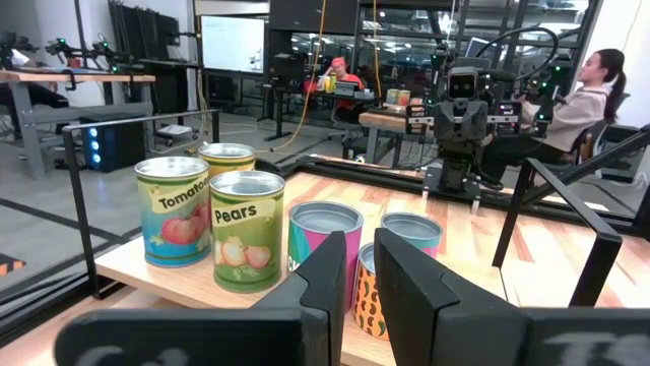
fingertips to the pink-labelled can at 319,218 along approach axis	18.0 cm.
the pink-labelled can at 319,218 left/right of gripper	Left.
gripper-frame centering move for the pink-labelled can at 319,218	Left 1.9 cm / down 7.6 cm.
